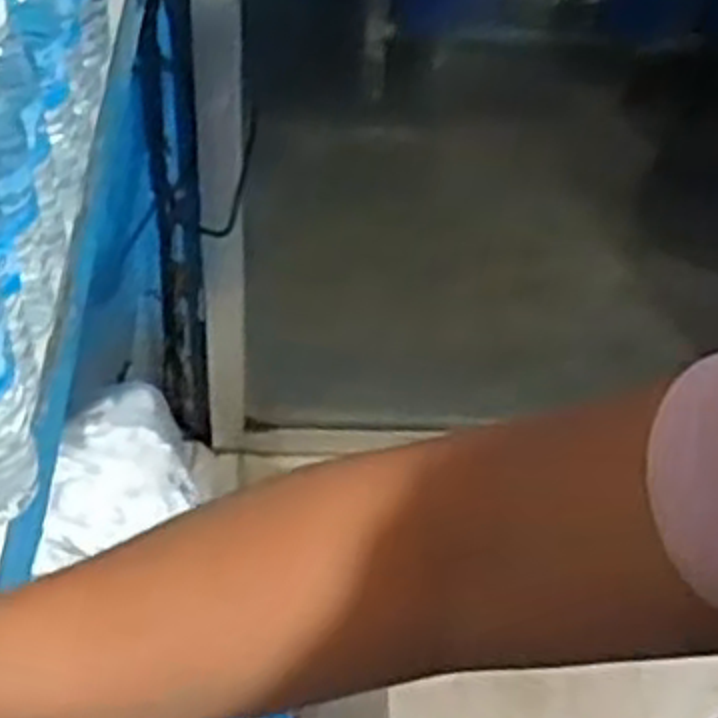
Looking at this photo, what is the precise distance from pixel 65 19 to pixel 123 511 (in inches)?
15.92

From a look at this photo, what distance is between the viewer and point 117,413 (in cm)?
110.6

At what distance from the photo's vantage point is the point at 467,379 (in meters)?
1.99

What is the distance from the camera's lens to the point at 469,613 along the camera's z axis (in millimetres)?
410

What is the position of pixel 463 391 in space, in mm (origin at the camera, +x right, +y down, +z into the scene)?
(158, 49, 1949)

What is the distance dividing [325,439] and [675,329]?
2.149 ft

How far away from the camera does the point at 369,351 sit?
2184 mm

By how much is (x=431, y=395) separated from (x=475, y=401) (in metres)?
0.07

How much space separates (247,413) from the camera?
1.76 metres

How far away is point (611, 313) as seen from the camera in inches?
87.45

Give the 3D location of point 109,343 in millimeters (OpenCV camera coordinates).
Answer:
(-342, -22, 1684)

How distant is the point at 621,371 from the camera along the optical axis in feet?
6.69

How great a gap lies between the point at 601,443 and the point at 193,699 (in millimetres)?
163

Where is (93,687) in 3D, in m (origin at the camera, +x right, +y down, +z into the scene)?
(-0.090, 0.111, 0.419)

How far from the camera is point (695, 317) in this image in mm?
2113

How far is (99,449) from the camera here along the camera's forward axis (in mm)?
1054

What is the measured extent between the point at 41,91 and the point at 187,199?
675 mm
